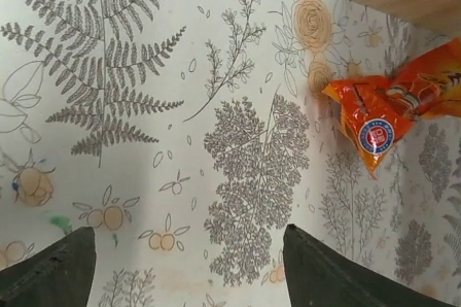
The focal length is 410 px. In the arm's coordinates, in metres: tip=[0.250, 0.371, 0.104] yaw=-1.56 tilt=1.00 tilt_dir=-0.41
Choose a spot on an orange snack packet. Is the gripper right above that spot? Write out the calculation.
Orange snack packet: at (435, 87)
Where the gripper would land: (110, 220)
Gap right in the picture ~ 0.245 m
Gap up in the picture ~ 0.094 m
Picture right, in the arm's axes = (cos(yaw), sin(yaw)) = (cos(-1.56), sin(-1.56)) = (0.011, -1.000)
Picture up, in the arm's axes = (-sin(yaw), cos(yaw)) = (1.000, 0.011)
Move = gap right * picture right + gap up * picture up = 0.245 * (0.011, -1.000) + 0.094 * (1.000, 0.011) = (0.097, -0.244) m
Goal = tip + move = (0.250, 0.371) + (0.097, -0.244) = (0.347, 0.127) m
Distance to move = sqrt(0.097**2 + (-0.244)**2) = 0.263 m
Lined up (within 0.02 m)? 0.263 >= 0.02, so no
